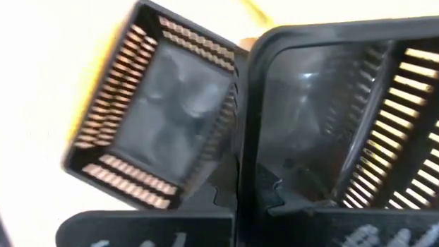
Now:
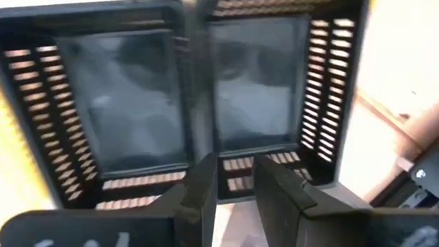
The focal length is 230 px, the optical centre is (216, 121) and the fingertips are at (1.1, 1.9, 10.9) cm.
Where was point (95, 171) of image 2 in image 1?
[109, 141]
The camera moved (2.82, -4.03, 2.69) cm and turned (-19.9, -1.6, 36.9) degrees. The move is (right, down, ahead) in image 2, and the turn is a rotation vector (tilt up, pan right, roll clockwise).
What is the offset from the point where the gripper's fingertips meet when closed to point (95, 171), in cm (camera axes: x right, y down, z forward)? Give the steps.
Match in image 1: (109, 141)
Lens distortion: small
Without the rotation = (109, 141) rotated by (19.9, 1.6, -36.9) degrees = (126, 123)
Shift in y = 123 - 171 = -48 px
Pixels from centre = 123 - 121 = 2 px
Depth = (focal length * move down - pixels from centre * move ahead) / shift = (230 * (-4.03) - 2 * 2.69) / (-48) = (-926.9 - 5.38) / (-48) = -932.28 / (-48) = 19.4 cm
Right of the camera = (x - centre x) * depth / focal length = (95 - 216) * 19.4 / 230 = -10.2 cm
Down from the camera = (y - centre y) * depth / focal length = (171 - 121) * 19.4 / 230 = 4.2 cm
From the fingertips = (right, down, depth) - fingertips = (-10.2, 4.2, 19.4) - (1.1, 1.9, 10.9) = (-11.3, 2.3, 8.5) cm
If I closed now, would that point be between the fingertips? no
